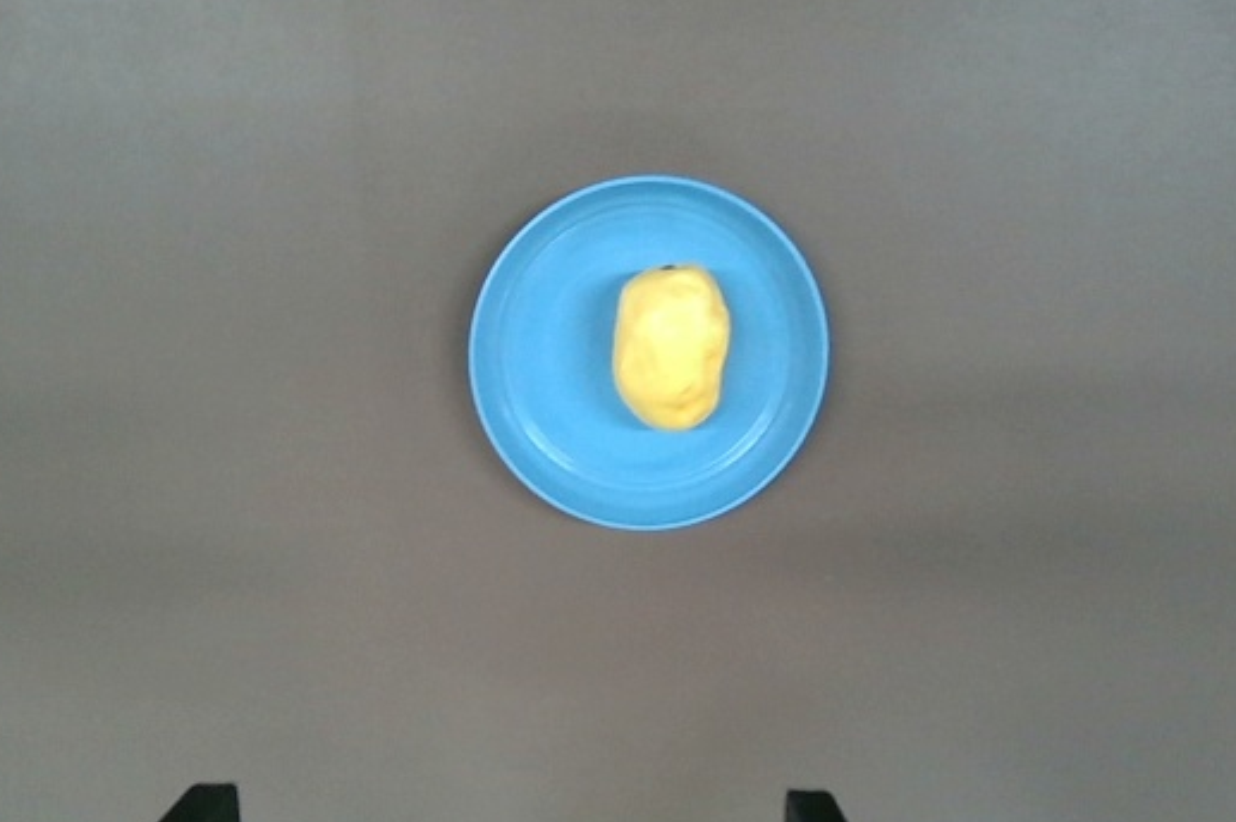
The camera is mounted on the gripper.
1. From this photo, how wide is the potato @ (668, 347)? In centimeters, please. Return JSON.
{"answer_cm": 6.0}
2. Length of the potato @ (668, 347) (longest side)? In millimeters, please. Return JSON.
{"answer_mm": 86}
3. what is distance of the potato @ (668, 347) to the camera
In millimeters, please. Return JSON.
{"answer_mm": 475}
